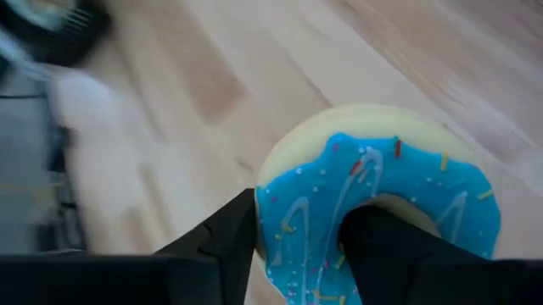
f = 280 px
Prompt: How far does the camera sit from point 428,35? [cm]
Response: The depth is 16.4 cm.

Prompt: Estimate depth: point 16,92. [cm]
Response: It's about 43.0 cm away.

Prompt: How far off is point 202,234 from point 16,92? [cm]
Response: Somewhere around 54.1 cm.

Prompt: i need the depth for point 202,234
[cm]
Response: The depth is 6.8 cm.

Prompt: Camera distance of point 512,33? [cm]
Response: Depth: 14.4 cm.

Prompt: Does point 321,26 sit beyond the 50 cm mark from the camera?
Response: no

